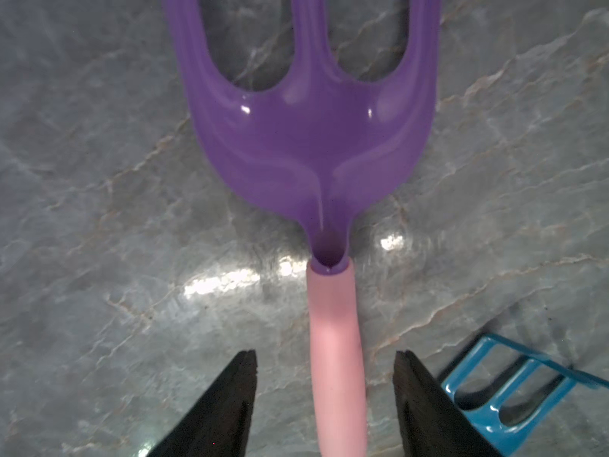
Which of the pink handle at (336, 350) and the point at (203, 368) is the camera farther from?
point at (203, 368)
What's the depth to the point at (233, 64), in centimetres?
7.6
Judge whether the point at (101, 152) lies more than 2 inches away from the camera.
Yes.
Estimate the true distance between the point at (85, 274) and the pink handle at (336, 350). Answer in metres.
0.102
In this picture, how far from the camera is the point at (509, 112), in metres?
0.078
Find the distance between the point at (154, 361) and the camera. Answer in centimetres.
12.8
